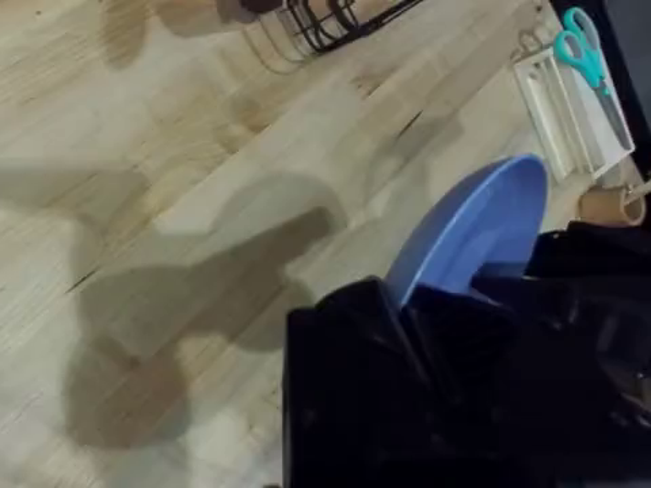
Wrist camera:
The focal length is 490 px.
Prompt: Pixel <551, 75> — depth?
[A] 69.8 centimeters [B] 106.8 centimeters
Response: A

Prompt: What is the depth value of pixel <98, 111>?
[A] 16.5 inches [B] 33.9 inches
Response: A

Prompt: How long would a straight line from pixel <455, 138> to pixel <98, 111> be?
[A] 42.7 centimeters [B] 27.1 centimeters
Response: A

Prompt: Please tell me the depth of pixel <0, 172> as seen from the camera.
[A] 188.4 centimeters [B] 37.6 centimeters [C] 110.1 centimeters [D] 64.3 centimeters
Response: B

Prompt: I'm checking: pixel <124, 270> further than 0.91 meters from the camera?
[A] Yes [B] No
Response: B

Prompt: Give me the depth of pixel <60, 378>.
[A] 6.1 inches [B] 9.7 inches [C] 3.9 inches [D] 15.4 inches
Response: D

